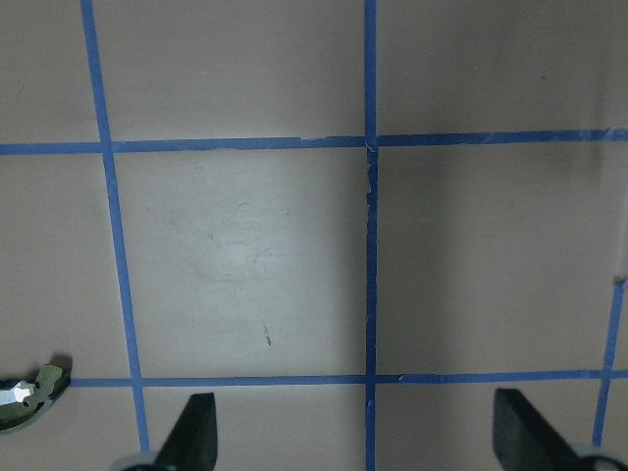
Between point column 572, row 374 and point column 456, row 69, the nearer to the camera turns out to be point column 456, row 69.
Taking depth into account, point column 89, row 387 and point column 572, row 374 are 49.9 centimetres apart.
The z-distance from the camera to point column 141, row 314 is 45.4 centimetres.
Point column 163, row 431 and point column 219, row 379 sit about 8.9 centimetres from each other.
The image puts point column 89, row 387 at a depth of 47.5 centimetres.
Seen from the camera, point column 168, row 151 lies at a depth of 41.5 centimetres.
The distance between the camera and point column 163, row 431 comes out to 48.6 centimetres.
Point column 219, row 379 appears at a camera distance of 47.1 centimetres.
